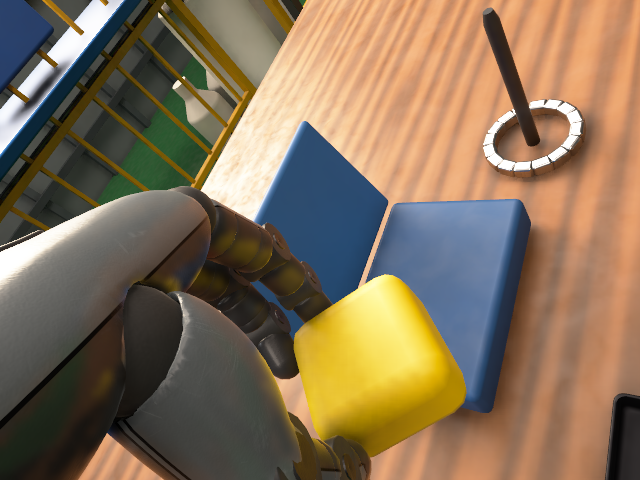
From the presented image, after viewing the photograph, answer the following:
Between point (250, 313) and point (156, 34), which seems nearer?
point (250, 313)

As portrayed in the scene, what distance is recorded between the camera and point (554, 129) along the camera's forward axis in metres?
0.56

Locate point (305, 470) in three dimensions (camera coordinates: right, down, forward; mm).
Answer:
(-3, 52, 104)

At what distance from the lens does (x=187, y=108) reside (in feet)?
9.09

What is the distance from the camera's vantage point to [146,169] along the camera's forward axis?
3.54 metres

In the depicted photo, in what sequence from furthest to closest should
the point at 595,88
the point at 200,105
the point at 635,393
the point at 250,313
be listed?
the point at 200,105
the point at 595,88
the point at 635,393
the point at 250,313

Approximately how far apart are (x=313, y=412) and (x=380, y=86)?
29.61 inches

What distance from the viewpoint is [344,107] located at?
0.85 m

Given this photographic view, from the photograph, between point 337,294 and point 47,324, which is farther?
point 337,294

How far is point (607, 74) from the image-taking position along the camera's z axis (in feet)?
1.86

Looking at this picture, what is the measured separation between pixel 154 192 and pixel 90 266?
0.04 m

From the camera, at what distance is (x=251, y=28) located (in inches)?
98.61

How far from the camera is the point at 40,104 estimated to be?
5.137 feet

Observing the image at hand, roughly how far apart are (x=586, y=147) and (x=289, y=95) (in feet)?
2.10

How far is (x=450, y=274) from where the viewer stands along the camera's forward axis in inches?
18.81

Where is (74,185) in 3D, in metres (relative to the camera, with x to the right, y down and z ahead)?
(-1.954, -0.434, 3.635)

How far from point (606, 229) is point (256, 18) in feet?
8.20

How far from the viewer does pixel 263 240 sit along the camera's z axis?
0.535 feet

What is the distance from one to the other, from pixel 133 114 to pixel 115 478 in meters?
3.79

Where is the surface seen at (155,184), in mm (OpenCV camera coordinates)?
(-1187, -400, 3296)

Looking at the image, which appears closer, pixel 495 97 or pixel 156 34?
pixel 495 97

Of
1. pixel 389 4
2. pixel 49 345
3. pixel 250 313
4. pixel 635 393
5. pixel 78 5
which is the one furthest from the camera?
pixel 78 5

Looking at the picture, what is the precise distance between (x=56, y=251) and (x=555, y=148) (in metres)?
0.59
